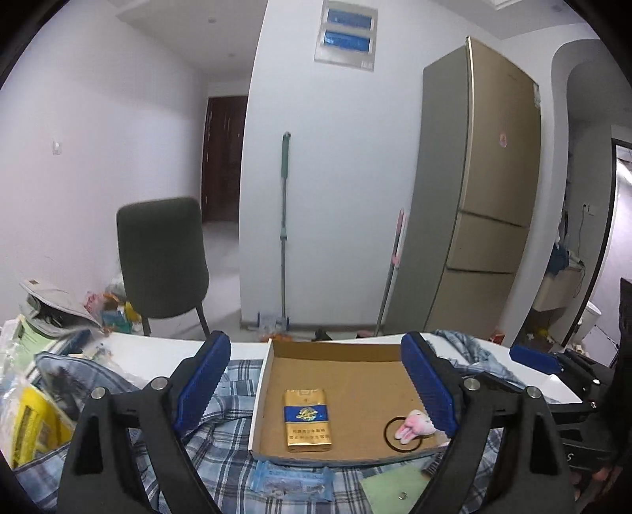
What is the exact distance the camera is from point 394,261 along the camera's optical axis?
41.85 inches

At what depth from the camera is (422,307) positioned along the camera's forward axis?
45.14 inches

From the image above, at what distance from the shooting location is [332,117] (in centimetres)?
111.1

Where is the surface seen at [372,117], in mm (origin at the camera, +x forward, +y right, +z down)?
(1119, 307, -816)

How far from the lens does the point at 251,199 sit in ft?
4.110

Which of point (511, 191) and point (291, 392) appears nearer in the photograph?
point (291, 392)

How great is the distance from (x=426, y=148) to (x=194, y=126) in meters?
3.341

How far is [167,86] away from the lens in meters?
1.811

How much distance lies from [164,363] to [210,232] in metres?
3.476

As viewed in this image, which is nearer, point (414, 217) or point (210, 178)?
point (414, 217)

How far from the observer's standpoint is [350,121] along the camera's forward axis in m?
1.126

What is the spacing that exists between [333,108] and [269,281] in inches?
42.09

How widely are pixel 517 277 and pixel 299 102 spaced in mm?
1641

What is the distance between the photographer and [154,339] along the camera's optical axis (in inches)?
14.57

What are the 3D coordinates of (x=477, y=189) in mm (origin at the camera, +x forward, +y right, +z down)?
(805, 666, -321)

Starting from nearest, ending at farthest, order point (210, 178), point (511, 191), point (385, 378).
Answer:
point (385, 378), point (511, 191), point (210, 178)

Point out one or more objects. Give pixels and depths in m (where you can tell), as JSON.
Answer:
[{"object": "green card", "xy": [399, 488]}, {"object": "clear blue packet", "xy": [292, 480]}, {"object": "plaid shirt", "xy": [221, 399], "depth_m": 0.261}, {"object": "fridge", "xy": [482, 205], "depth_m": 0.833}, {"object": "shallow cardboard box", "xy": [336, 350], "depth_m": 0.369}, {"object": "dark chair", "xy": [162, 257], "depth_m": 0.831}]

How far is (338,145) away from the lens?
1177mm
